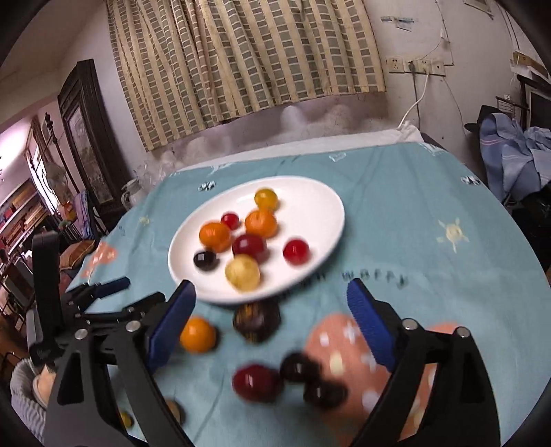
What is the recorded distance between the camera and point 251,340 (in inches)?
6.88

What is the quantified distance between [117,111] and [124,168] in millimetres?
475

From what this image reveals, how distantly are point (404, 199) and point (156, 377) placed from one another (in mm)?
392

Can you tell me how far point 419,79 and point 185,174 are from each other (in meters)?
1.158

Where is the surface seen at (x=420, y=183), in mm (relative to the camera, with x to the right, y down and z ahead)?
(234, -66, 273)

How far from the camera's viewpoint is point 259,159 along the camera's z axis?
1.923 feet

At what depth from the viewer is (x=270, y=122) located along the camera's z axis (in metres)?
1.028

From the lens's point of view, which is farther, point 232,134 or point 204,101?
point 232,134

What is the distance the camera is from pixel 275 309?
193 millimetres

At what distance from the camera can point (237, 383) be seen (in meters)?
0.127

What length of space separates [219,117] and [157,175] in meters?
0.567

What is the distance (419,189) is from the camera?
0.865 ft

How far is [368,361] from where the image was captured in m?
0.134

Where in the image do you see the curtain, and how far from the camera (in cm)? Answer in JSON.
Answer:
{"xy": [241, 62], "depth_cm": 73.8}

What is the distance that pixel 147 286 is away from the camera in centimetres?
28.6

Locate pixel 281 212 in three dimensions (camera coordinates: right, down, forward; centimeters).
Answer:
(1.3, -2.0, 33.7)

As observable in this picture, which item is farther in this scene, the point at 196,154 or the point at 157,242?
the point at 196,154
